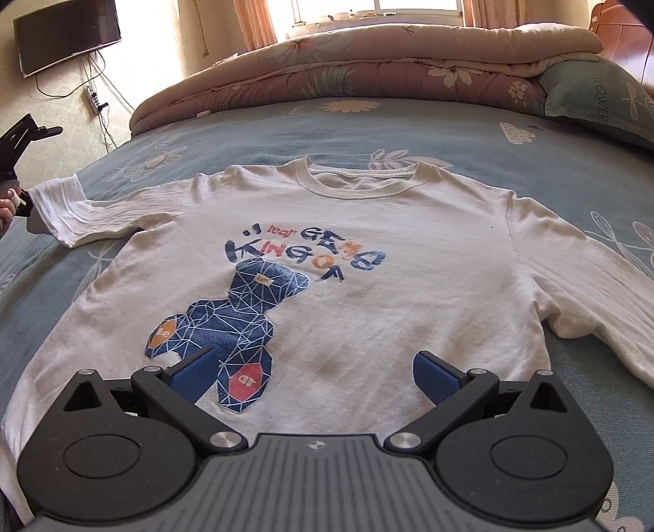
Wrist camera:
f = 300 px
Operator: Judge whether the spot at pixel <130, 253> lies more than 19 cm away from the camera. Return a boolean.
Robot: True
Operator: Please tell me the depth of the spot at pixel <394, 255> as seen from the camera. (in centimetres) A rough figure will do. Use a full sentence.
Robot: Relative to the camera, the spot at pixel <394, 255> sits at a depth of 23 cm.
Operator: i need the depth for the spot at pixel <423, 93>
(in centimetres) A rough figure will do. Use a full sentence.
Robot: By my estimate, the spot at pixel <423, 93> is 66 cm from the camera.
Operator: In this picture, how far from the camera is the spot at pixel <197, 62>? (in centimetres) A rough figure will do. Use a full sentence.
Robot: The z-distance from the camera to the spot at pixel <197, 62> is 194 cm.
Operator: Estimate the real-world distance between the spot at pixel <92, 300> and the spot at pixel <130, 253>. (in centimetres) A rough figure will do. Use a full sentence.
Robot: distance from the spot at pixel <92, 300> to the spot at pixel <130, 253> is roughly 7 cm
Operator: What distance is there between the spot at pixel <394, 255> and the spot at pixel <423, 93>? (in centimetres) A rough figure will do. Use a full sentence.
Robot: A string stretched from the spot at pixel <394, 255> to the spot at pixel <423, 93> would measure 68 cm.
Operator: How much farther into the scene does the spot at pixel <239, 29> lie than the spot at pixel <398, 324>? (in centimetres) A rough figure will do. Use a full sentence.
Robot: From the camera, the spot at pixel <239, 29> is more distant than the spot at pixel <398, 324> by 176 cm.
